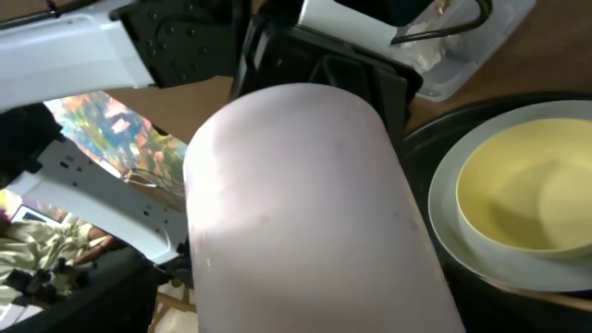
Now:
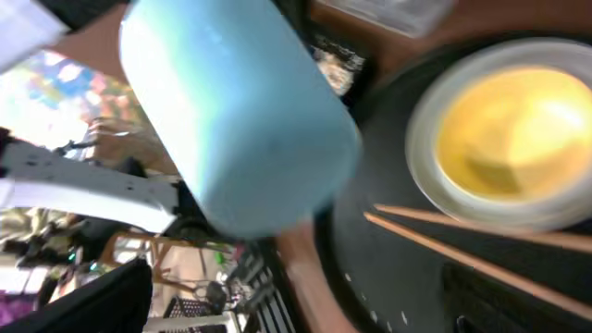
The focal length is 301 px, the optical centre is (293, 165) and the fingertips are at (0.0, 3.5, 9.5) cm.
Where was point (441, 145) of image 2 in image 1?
[461, 193]
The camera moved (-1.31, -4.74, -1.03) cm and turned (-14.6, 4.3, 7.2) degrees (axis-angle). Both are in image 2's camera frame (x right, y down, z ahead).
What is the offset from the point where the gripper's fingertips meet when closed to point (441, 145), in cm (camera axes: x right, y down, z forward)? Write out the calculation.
Same point in image 1: (461, 193)
Lens distortion: small
Corrected for the turn = (461, 193) rotated by (14.6, -4.3, -7.2) degrees = (432, 97)
Disparity in y = 97 - 145 = -48 px
Pixels from centre = 97 - 165 = -68 px
Depth = (focal length · move down - pixels from centre · move ahead) / disparity = (301 · (-4.74) - (-68) · (-1.03)) / (-48) = (-1426.74 - 70.04) / (-48) = -1496.78 / (-48) = 31.2 cm
Right of the camera ≈ 15.5 cm
Down from the camera ≈ -2.1 cm
Offset = (right, down, depth) - fingertips = (15.5, -2.1, 31.2) - (0.0, 3.5, 9.5) = (15.5, -5.6, 21.7) cm
Would the fingertips close on that exact spot? no
